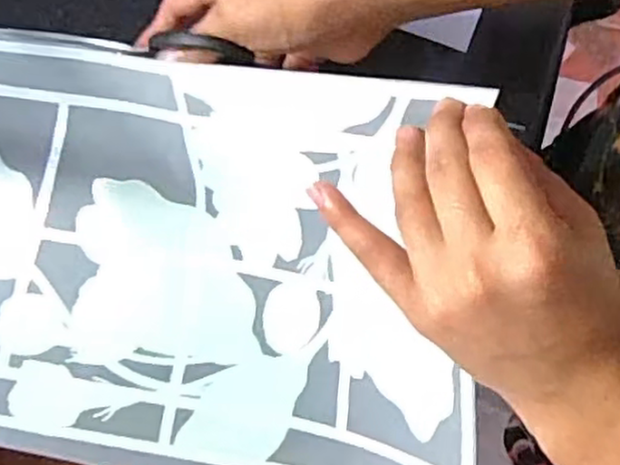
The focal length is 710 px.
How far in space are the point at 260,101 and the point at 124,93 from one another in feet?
0.373

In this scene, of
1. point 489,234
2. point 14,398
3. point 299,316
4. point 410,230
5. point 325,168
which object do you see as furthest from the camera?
point 14,398

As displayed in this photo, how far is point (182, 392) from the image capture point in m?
0.444

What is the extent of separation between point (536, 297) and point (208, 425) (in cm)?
25.4

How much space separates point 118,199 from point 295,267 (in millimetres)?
129

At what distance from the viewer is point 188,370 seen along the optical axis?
446 mm

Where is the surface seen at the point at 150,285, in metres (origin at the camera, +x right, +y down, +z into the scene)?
(-0.095, 0.032, 0.455)

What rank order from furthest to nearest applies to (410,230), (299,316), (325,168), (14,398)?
(14,398), (299,316), (325,168), (410,230)

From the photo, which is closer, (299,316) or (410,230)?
(410,230)

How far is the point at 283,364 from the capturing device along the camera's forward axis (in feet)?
1.400

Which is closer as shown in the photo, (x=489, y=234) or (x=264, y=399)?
(x=489, y=234)

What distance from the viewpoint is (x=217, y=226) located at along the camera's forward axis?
0.438 metres

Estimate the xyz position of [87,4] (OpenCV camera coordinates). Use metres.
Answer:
(-0.174, -0.183, 0.601)

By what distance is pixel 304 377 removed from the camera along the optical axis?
42.1 cm

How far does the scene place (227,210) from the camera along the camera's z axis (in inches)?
16.97

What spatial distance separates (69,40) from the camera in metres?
0.474

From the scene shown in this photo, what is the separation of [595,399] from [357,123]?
17.0 centimetres

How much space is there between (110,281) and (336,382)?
0.515 ft

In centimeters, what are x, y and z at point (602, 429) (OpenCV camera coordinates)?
(11.6, 7.8, 27.0)

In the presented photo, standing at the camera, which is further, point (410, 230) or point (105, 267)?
point (105, 267)

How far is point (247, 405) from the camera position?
0.436m

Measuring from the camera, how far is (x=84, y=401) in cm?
45.3

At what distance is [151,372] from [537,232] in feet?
0.922
